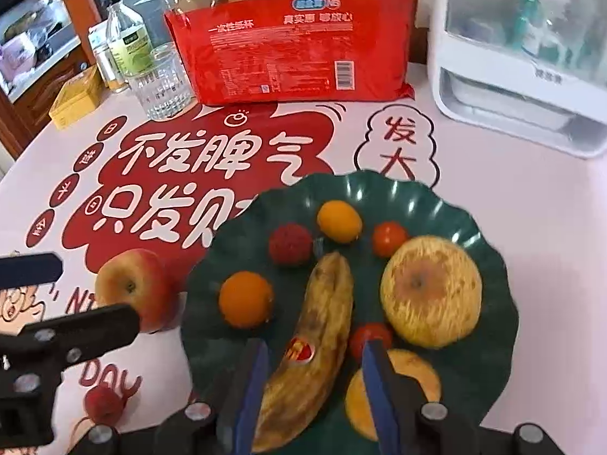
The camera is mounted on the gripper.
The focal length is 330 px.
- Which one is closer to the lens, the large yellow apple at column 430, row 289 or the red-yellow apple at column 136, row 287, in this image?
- the large yellow apple
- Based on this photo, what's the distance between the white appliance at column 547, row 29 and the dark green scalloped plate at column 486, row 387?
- 34.1 cm
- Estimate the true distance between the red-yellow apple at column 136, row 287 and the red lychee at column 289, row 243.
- 12.1 cm
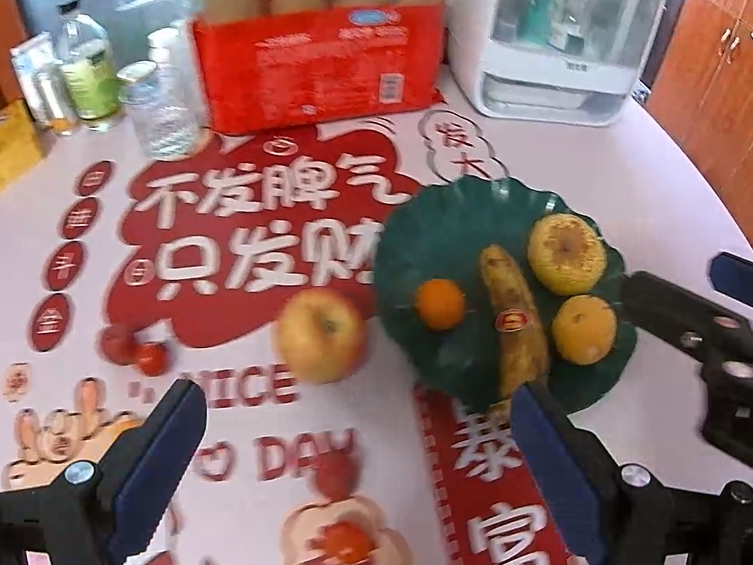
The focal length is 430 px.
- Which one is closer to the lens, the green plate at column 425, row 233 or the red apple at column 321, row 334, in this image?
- the red apple
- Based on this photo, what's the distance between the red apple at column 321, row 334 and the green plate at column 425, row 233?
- 15.1 cm
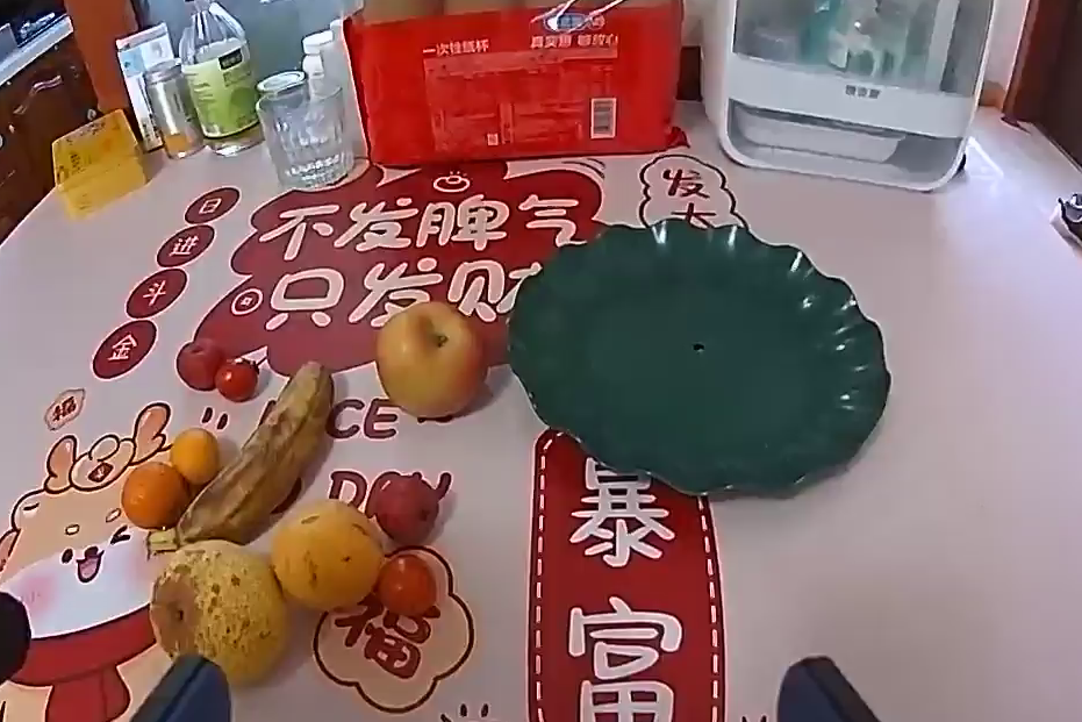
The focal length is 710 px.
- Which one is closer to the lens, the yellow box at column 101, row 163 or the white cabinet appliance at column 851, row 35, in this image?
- the white cabinet appliance
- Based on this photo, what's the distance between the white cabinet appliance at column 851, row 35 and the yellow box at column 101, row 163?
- 74.9 cm
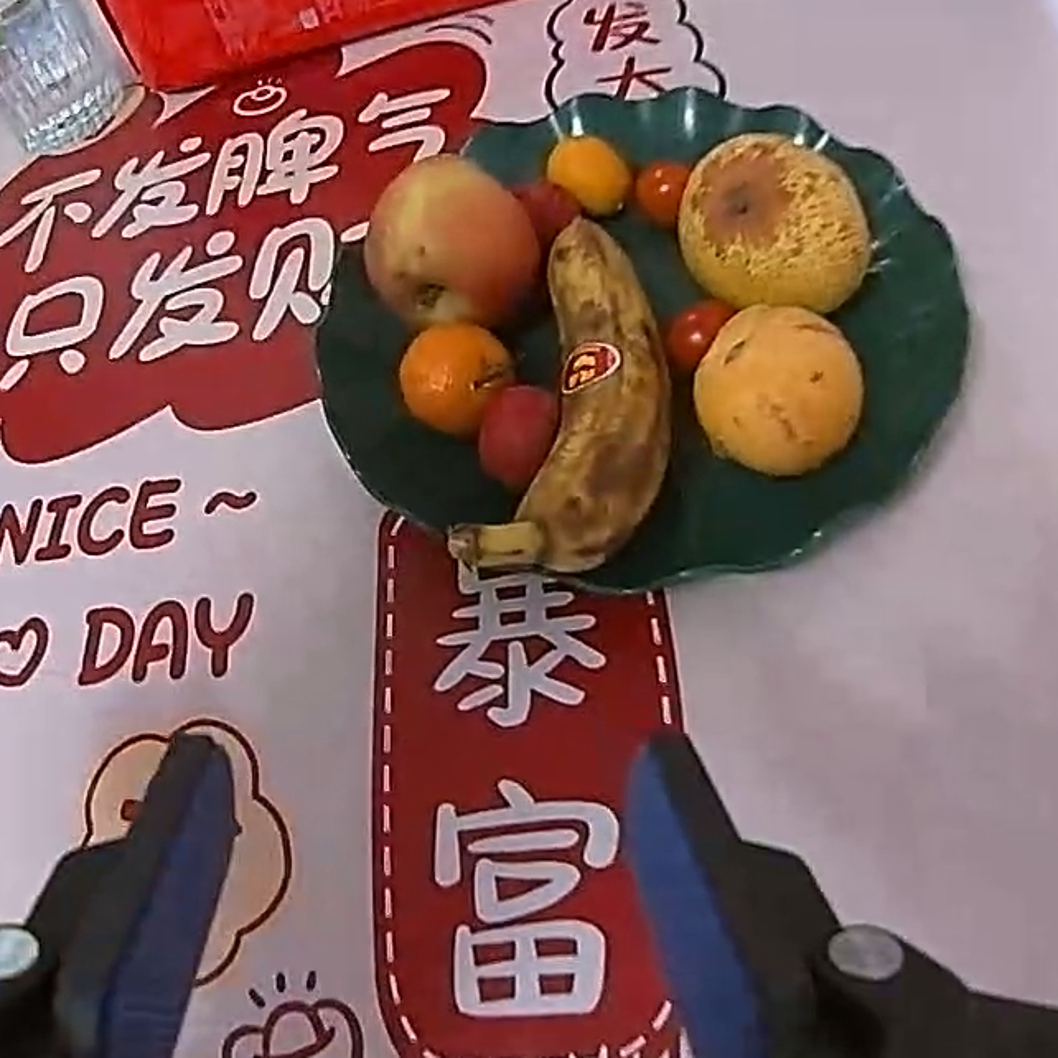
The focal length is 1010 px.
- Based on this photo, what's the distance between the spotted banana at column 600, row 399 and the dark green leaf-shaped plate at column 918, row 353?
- 11.3 cm
